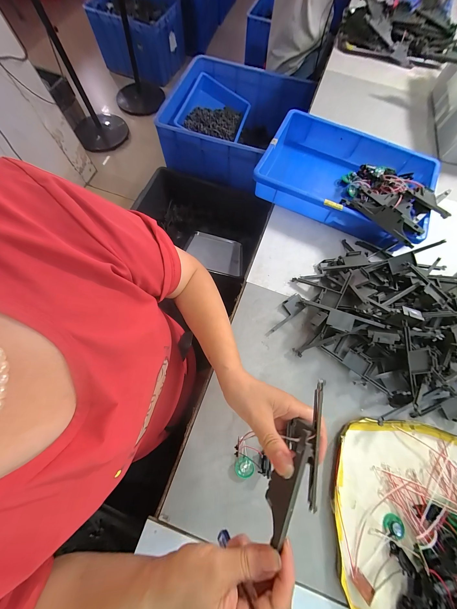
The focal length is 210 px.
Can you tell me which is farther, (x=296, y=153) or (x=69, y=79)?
(x=69, y=79)

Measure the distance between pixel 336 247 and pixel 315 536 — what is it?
49.6cm

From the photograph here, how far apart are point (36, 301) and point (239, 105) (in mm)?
1254

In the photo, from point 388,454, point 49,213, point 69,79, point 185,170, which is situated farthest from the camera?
point 69,79

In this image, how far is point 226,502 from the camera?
307 mm

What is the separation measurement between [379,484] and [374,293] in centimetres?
29.8

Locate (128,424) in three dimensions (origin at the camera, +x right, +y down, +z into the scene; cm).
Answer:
(-10.1, 12.2, 21.2)

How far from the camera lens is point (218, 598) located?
0.173 meters

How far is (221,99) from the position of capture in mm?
1001

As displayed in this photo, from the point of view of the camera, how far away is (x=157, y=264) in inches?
10.30

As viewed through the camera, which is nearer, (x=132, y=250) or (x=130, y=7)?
(x=132, y=250)

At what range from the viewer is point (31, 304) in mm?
155

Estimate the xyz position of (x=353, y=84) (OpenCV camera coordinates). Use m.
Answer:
(0.408, -0.718, 0.679)

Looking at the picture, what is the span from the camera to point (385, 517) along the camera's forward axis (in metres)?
0.309

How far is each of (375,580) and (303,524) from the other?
0.357 ft

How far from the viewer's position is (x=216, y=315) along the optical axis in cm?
31.1

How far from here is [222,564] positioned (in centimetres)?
18.7

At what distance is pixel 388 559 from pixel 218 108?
1.459 meters

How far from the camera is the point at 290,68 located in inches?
40.70

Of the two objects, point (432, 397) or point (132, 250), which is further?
point (432, 397)

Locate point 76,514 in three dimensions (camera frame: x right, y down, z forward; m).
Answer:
(-0.144, 0.198, 0.196)

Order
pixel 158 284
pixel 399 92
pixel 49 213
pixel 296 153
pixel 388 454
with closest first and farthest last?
pixel 49 213 → pixel 158 284 → pixel 388 454 → pixel 296 153 → pixel 399 92

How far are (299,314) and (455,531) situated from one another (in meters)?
0.355
